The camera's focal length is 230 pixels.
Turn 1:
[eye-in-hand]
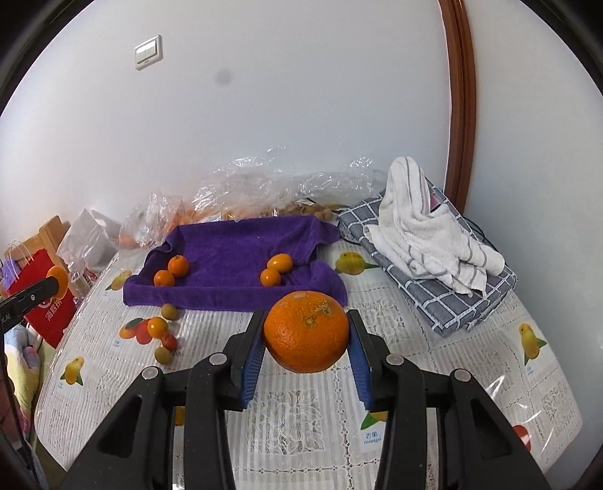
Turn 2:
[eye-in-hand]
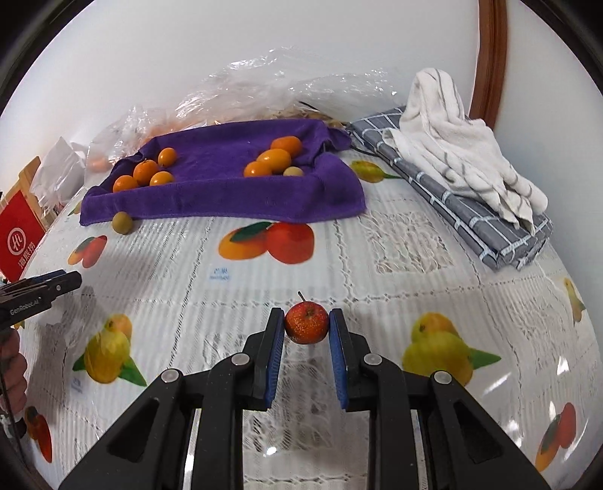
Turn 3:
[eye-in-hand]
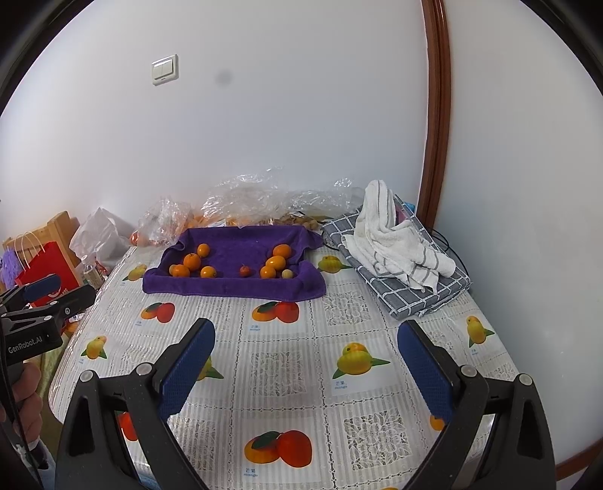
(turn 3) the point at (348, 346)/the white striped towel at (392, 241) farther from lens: The white striped towel at (392, 241).
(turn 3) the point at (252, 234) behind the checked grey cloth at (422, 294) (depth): 191 mm.
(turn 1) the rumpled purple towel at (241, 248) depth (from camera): 447 mm.
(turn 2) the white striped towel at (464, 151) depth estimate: 203 mm.
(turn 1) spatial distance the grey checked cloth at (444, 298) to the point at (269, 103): 527 mm.
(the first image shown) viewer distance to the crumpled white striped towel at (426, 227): 312 mm.
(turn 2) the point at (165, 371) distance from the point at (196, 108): 475 mm.
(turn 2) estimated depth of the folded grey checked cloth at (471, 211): 189 mm.
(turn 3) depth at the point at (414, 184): 677 mm.
